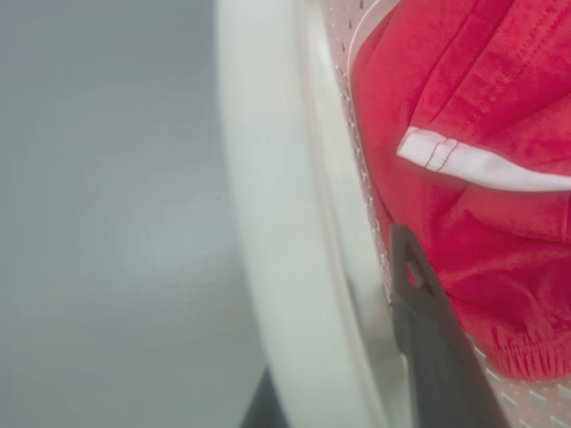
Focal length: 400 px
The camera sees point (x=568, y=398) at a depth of 13.5 centimeters.
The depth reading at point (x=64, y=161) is 21.3 centimeters.
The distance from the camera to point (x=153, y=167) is 20.9 centimeters.
